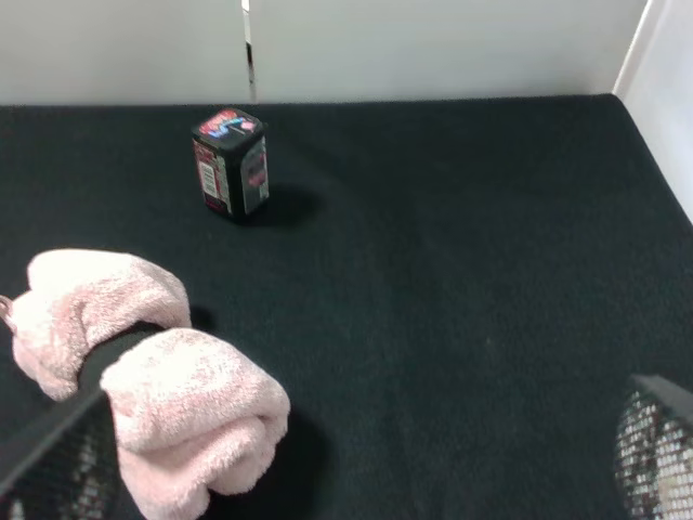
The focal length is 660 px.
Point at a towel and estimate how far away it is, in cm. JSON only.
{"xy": [200, 416], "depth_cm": 32.8}
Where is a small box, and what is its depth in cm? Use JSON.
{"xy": [230, 140], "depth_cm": 48.7}
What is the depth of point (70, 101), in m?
0.64
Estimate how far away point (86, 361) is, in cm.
37.8
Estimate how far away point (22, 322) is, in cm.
38.8
